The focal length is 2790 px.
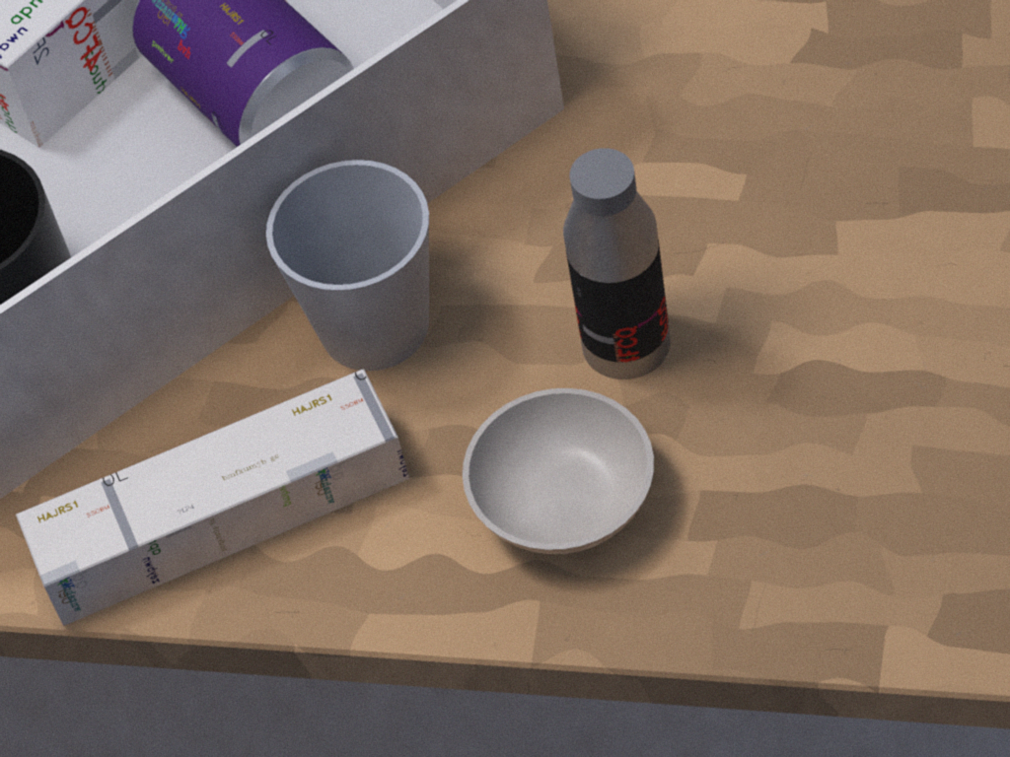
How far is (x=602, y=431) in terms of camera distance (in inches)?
53.10

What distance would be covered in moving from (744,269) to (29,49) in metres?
0.393

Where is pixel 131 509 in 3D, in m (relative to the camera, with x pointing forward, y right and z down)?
(1.325, -0.178, 0.062)

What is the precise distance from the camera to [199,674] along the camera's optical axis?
2335 mm

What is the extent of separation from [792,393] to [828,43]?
22.8 cm

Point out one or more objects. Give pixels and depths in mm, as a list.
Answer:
- box (213,497): 1323 mm
- bottle (615,268): 1307 mm

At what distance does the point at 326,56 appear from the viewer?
1.439 meters

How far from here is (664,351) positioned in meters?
1.380

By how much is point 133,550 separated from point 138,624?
4.1 cm

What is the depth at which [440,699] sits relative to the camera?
2294 millimetres

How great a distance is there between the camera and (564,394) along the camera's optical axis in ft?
4.417

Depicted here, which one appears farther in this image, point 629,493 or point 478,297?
point 478,297

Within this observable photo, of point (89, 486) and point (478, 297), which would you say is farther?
point (478, 297)

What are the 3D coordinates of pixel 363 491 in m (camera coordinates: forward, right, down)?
(1.353, -0.069, 0.055)

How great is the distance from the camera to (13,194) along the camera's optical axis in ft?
4.570

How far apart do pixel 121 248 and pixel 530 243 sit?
22.5cm

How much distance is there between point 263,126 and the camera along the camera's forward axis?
1440 millimetres
